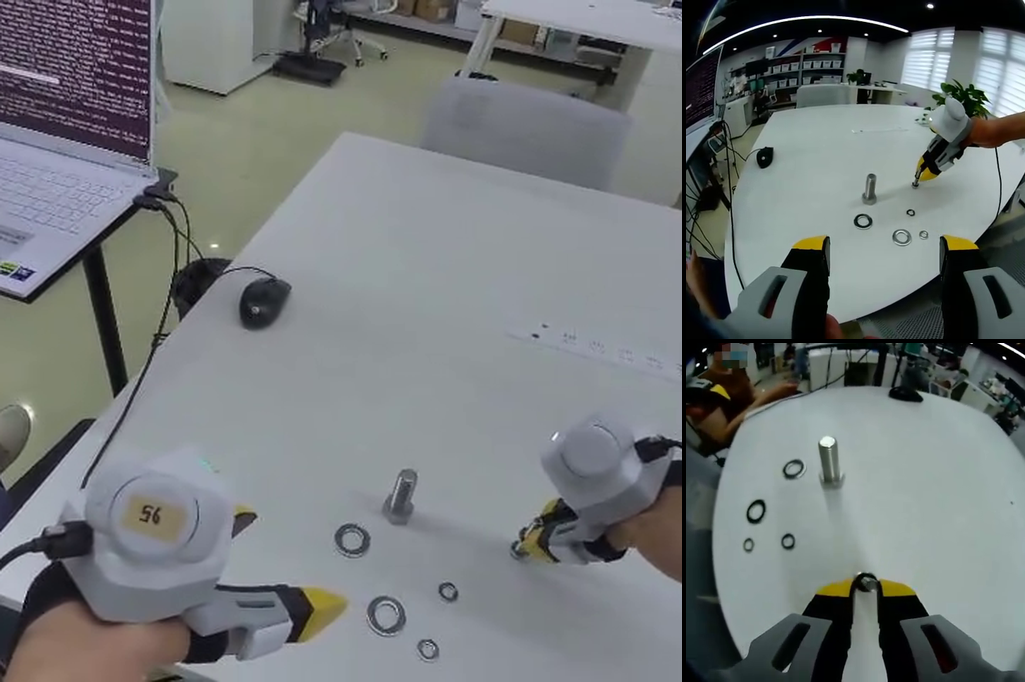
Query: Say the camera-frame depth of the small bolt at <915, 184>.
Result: Approximately 35.9 cm.
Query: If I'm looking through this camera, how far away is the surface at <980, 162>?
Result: Around 50.5 cm.
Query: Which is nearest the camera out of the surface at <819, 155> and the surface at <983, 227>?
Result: That's the surface at <983, 227>.
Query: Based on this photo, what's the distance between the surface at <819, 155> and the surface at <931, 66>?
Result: Just about 366.5 cm.
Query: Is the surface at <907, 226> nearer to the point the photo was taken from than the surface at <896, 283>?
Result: no
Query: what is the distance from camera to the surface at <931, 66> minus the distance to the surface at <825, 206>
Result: 225.1 cm behind.
